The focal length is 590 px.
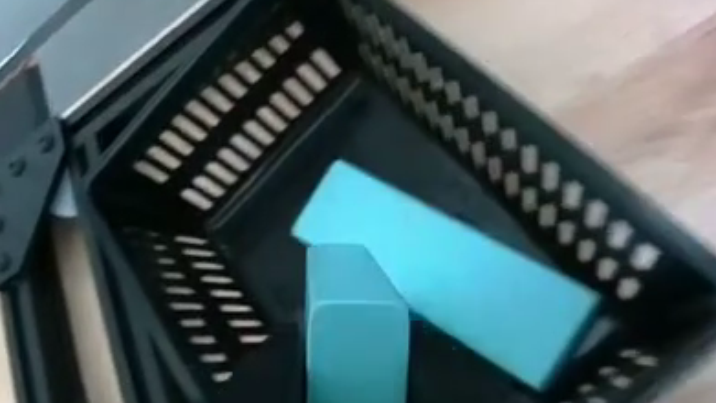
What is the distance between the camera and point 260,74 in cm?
21.3

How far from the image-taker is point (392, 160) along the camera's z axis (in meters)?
0.215

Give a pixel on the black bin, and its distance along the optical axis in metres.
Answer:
[495, 202], 0.196 metres

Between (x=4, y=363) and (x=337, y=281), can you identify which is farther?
(x=4, y=363)

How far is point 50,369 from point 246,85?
0.143 meters

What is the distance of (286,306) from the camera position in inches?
8.39

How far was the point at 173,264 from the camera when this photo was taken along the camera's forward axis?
212 millimetres

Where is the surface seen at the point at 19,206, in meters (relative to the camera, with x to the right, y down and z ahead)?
(-0.154, 0.002, 0.254)

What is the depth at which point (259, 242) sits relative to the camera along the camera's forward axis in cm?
22.6

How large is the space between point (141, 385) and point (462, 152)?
14.0 cm

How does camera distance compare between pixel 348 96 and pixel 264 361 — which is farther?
pixel 348 96

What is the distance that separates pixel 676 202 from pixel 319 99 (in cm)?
12.1

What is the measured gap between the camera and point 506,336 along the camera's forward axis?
6.02 inches

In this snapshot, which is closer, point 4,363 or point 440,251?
point 440,251

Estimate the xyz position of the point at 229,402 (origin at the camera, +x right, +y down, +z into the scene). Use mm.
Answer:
(-16, 25, 71)

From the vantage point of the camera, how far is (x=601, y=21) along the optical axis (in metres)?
0.203

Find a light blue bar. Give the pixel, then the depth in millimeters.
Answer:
(352, 367), 84 millimeters

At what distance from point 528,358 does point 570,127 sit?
0.081 meters

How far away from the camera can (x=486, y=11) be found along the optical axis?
21.9 centimetres
